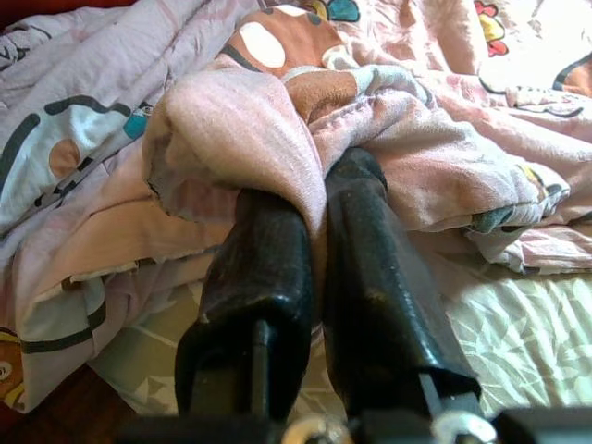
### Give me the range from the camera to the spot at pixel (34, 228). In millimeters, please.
About 320 millimeters from the camera.

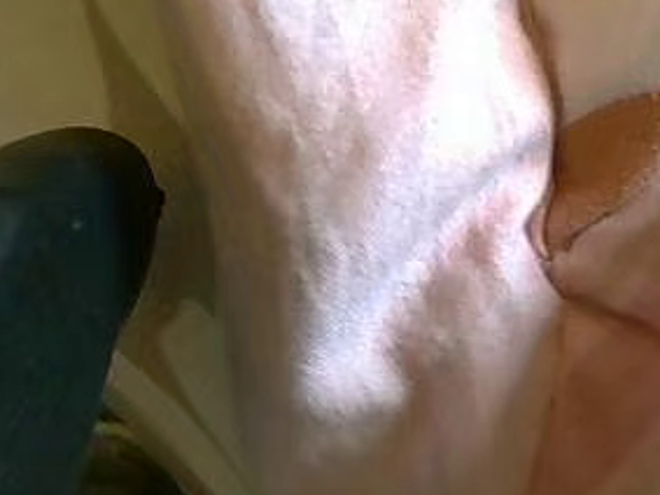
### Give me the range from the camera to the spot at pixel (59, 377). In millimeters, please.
About 78 millimeters from the camera.

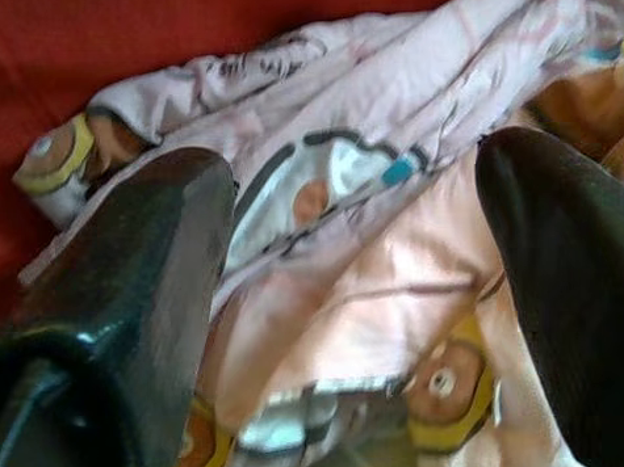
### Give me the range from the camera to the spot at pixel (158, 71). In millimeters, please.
About 395 millimeters from the camera.

